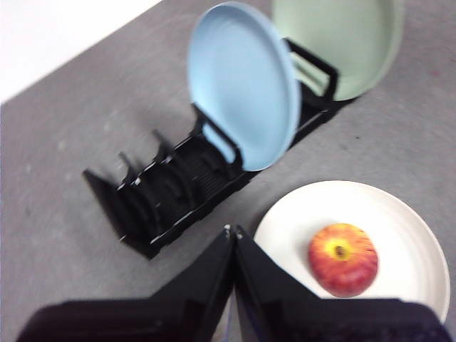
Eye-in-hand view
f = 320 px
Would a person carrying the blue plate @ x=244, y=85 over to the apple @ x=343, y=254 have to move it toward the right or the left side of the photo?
right

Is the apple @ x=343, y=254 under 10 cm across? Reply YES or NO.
YES

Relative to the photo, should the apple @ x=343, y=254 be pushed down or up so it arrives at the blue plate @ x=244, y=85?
up

